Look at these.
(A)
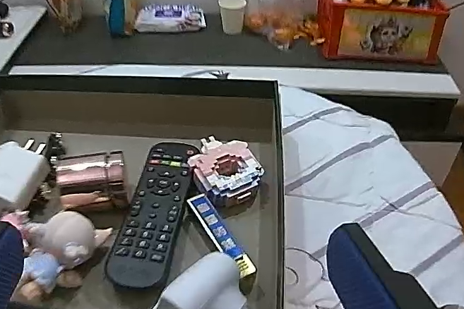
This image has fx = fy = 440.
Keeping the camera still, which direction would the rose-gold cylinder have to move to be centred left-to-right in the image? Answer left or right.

right

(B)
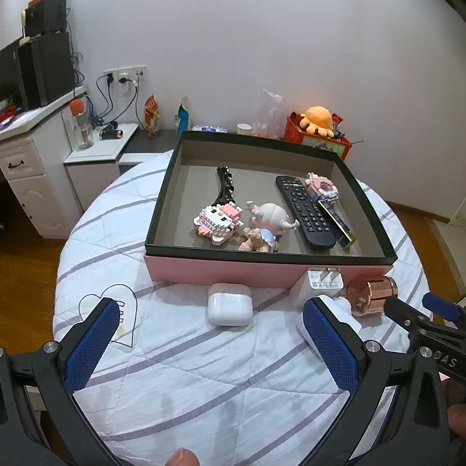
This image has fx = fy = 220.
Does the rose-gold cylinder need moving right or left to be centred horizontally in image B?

left

